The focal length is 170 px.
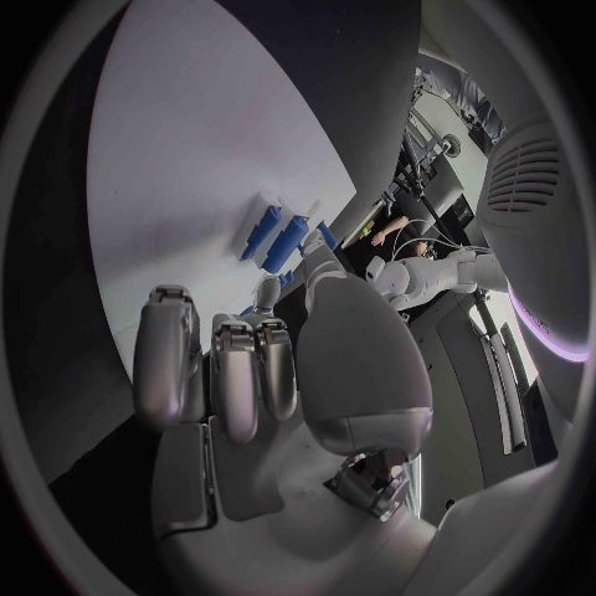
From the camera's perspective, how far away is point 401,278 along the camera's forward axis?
0.408 meters

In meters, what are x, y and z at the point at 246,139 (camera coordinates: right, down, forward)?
(-0.028, -0.073, 0.078)

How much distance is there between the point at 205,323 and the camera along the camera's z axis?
0.223 m

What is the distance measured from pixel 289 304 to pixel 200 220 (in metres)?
0.961

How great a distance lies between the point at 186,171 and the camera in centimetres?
6.5

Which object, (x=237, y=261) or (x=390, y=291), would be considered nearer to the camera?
(x=237, y=261)

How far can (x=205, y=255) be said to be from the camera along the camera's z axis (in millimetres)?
126

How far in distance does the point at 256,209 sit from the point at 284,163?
0.125 ft

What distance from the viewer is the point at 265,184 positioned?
12.0 cm

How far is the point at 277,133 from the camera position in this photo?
0.290 ft

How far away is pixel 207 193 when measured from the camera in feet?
0.283

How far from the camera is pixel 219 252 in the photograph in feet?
0.460

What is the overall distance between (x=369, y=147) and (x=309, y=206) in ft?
0.423

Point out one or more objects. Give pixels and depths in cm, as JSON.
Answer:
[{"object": "blue blocks", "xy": [278, 237], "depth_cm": 16.5}]

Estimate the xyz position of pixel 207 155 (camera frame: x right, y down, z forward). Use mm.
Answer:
(-45, -60, 68)

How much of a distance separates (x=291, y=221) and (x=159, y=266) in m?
0.117

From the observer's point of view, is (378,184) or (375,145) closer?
(375,145)

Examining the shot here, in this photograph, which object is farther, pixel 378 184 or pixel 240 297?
pixel 378 184
